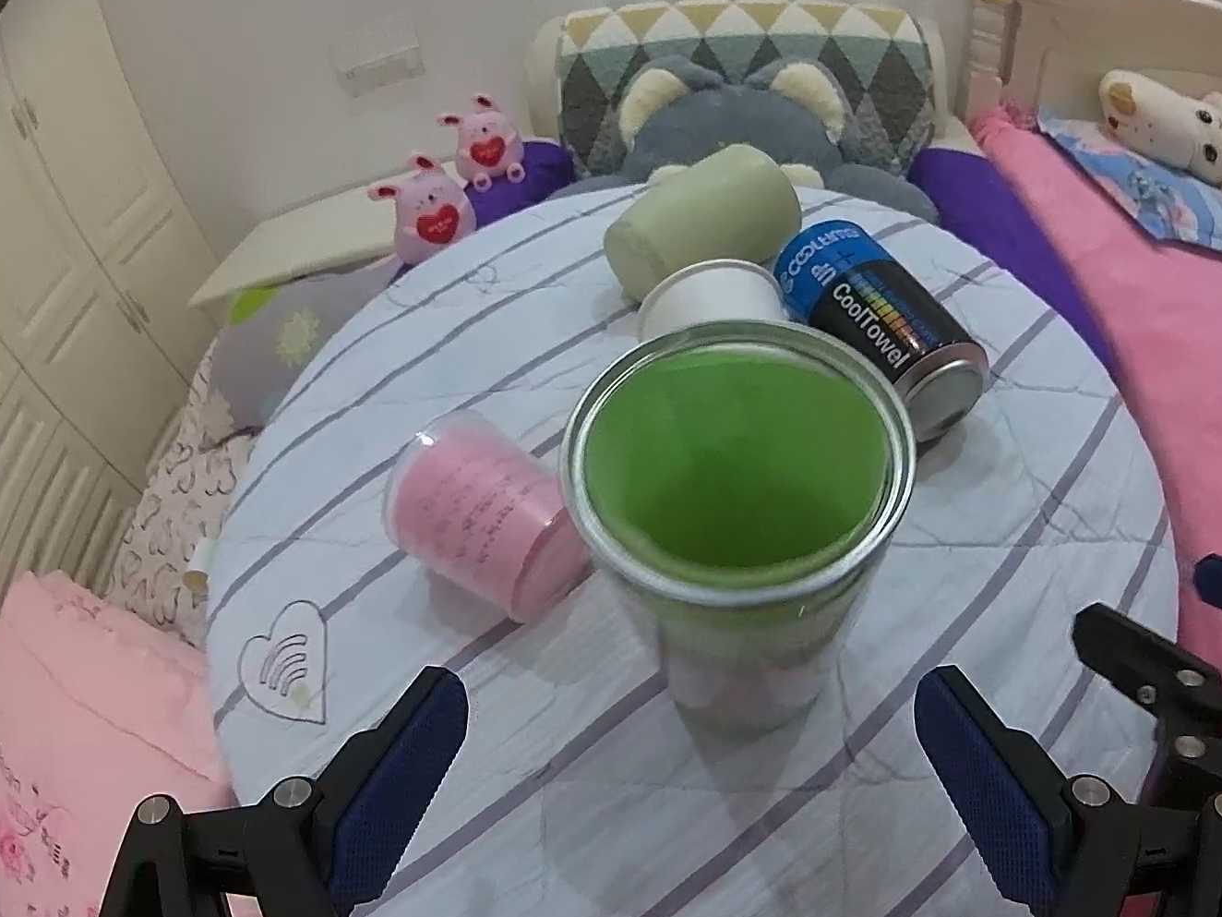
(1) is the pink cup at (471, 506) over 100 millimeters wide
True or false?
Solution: False.
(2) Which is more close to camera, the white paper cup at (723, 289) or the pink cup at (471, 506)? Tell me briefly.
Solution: The pink cup, I think.
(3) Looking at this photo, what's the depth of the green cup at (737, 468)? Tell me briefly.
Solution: Depth: 143 millimeters.
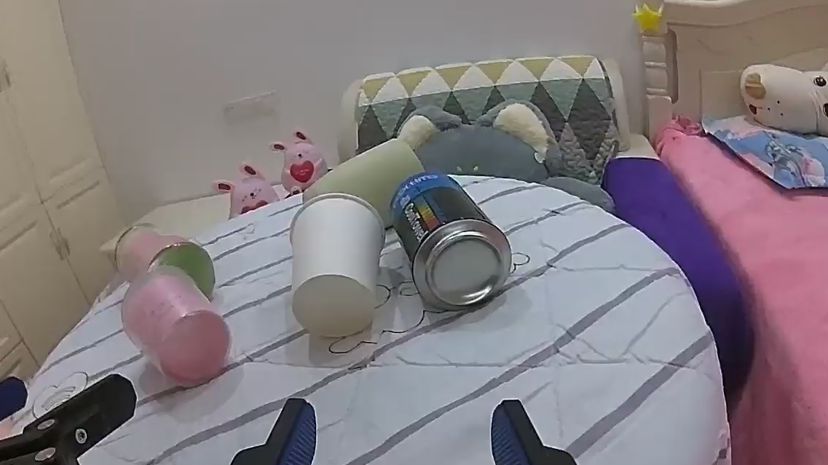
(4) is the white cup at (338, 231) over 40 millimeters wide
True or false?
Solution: True.
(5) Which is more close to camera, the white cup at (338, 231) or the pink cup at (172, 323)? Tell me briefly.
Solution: The pink cup, I think.
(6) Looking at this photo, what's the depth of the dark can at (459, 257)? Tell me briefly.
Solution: Depth: 270 millimeters.
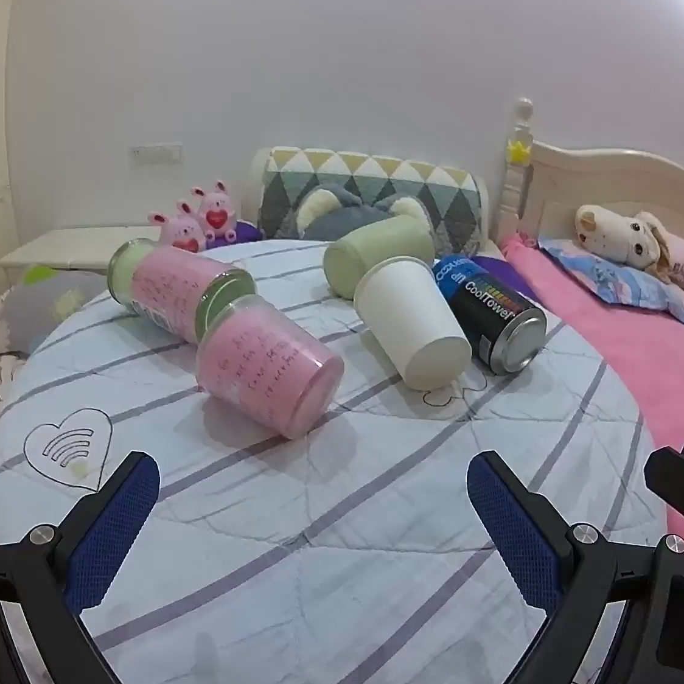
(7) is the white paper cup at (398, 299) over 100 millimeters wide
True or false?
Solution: False.
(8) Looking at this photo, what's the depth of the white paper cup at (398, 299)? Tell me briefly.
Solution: Depth: 261 millimeters.
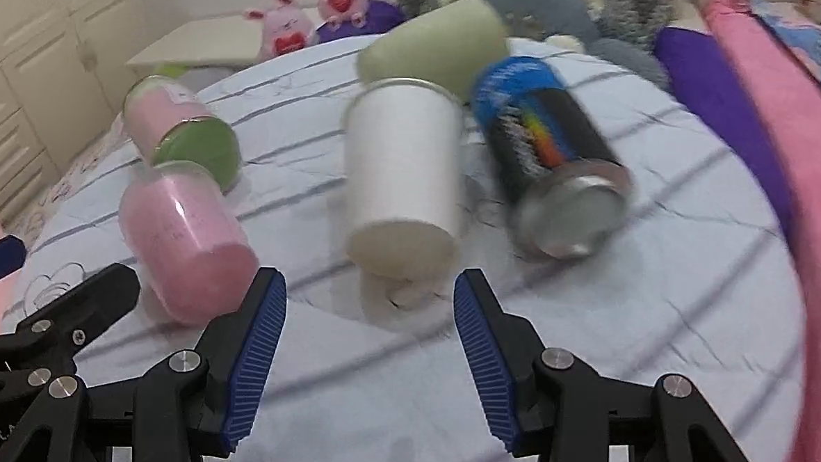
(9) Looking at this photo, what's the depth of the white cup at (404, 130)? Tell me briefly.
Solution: Depth: 211 millimeters.
